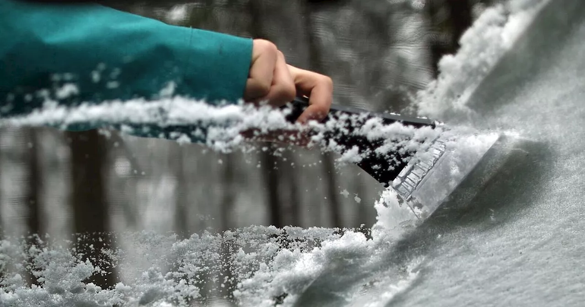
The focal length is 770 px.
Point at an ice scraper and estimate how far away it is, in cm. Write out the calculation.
Location: (411, 162)
Endpoints: (288, 115), (468, 173)
Size in the image = √((468 - 288)² + (173 - 115)²) = 189 px
Actual size ≈ 16.0 cm
Distance from the camera = focal length × actual size / size in the image = 770 × 16.0 / 189 = 65.2 cm
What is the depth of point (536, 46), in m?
0.69
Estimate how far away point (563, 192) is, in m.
0.67
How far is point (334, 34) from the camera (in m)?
0.67
